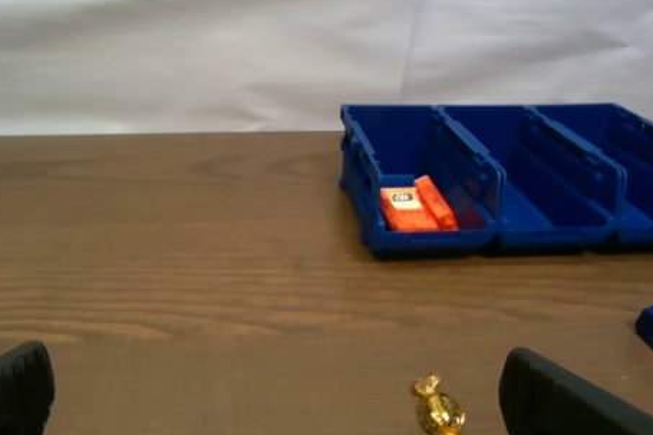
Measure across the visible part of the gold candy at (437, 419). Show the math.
Real size ≈ 2.6 cm
Edge pixels: (419, 424), (464, 414)
Size in the image = √((464 - 419)² + (424 - 414)²) = 46 px
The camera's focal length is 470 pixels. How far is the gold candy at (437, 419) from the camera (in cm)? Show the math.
Depth = focal length × real size / size in the image = 470 × 2.6 / 46 = 26.6 cm
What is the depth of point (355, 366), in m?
0.300
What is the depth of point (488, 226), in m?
0.363
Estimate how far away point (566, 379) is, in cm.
7.7
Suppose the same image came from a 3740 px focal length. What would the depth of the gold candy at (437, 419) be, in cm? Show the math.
Depth = focal length × real size / size in the image = 3740 × 2.6 / 46 = 211.4 cm
